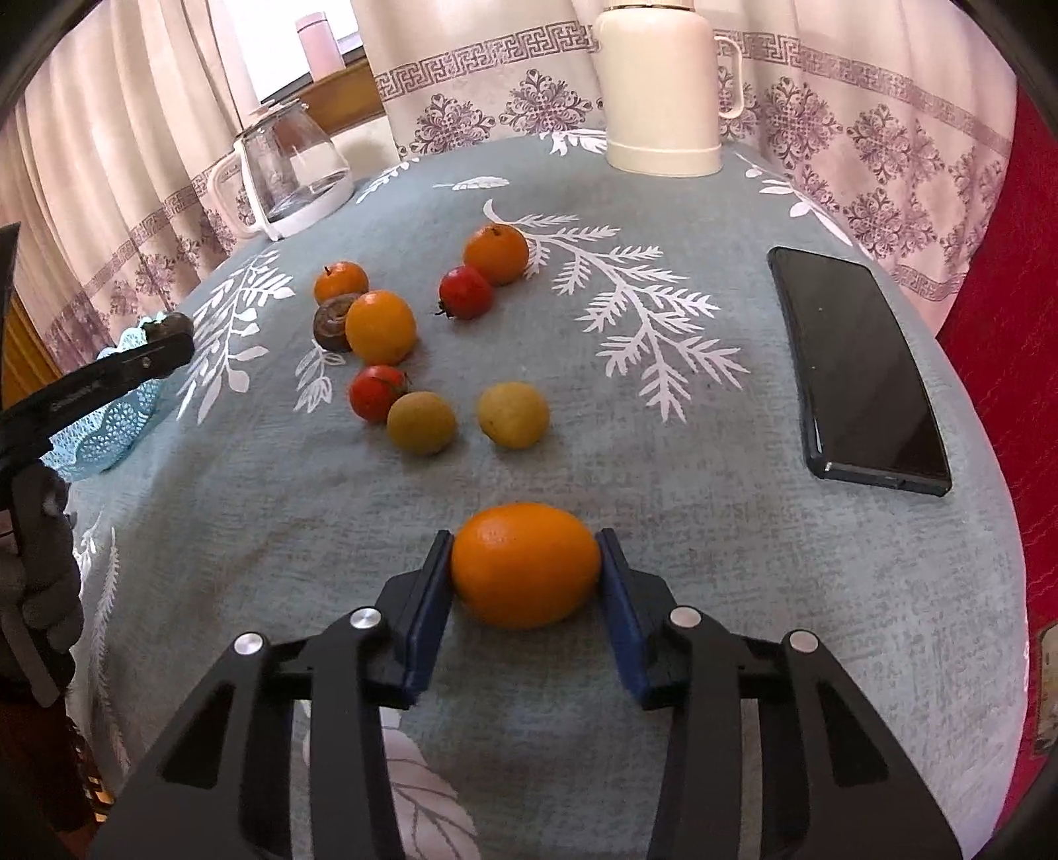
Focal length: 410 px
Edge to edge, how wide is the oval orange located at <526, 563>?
The oval orange located at <526, 563> is approximately 4.0 centimetres in width.
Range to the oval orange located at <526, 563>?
The camera sees the oval orange located at <526, 563> at a depth of 9.6 centimetres.
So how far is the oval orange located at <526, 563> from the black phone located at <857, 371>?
The oval orange located at <526, 563> and the black phone located at <857, 371> sit about 16.6 centimetres from each other.
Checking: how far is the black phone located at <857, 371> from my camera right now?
The black phone located at <857, 371> sits 13.7 centimetres from the camera.
